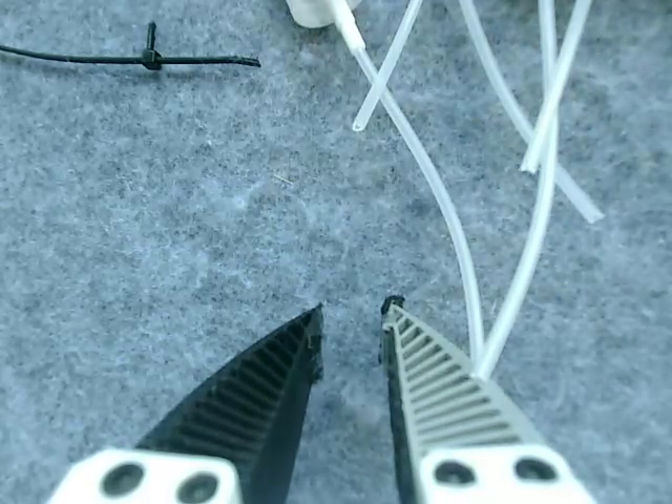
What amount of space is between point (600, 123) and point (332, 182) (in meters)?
0.070

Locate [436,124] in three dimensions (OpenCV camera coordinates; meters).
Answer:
(0.027, -0.034, 0.127)

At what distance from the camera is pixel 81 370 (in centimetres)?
14.8

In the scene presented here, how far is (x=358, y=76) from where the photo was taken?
0.432 ft

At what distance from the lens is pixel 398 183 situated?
0.129m

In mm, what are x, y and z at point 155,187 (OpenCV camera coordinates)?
(-54, -19, 144)

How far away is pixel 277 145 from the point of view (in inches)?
5.36

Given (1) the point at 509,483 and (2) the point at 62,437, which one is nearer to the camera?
(1) the point at 509,483

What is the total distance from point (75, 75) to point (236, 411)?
12.3 cm

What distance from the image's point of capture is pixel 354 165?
131 millimetres

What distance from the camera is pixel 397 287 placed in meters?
0.129

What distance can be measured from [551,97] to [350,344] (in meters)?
0.083

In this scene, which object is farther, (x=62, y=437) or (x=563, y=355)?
(x=62, y=437)

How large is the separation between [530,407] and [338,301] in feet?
0.185

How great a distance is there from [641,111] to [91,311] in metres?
0.163

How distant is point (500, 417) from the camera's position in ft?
0.276

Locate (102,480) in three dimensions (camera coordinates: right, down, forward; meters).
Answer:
(-0.034, 0.033, 0.069)

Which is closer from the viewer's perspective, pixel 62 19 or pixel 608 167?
pixel 608 167

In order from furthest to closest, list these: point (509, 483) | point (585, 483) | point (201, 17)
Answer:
1. point (201, 17)
2. point (585, 483)
3. point (509, 483)

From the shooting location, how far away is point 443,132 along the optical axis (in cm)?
12.7

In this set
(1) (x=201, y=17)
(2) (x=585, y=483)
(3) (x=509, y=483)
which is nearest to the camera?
(3) (x=509, y=483)

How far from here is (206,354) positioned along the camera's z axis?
0.457ft
